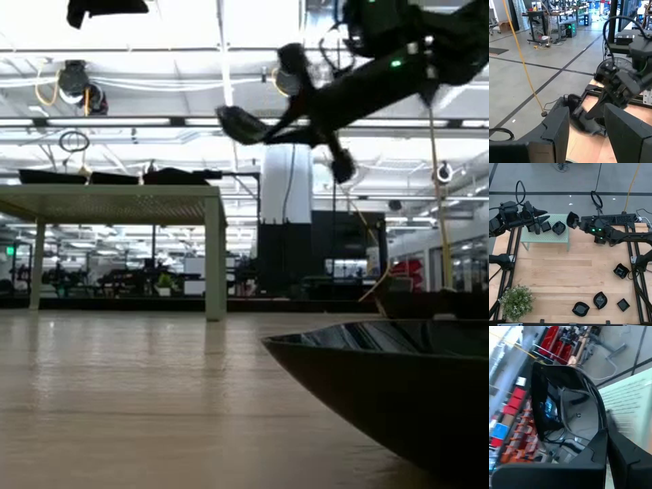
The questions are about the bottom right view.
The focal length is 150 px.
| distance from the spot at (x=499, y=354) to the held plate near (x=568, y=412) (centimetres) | 469 |
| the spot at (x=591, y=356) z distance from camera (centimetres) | 445 |
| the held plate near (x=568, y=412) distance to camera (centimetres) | 14 |
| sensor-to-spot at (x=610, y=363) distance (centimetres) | 290 |
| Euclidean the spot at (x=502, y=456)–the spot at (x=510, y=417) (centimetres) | 52 |
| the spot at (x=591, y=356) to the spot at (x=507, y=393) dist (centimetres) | 261 |
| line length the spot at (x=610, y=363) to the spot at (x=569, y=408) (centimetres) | 301 |
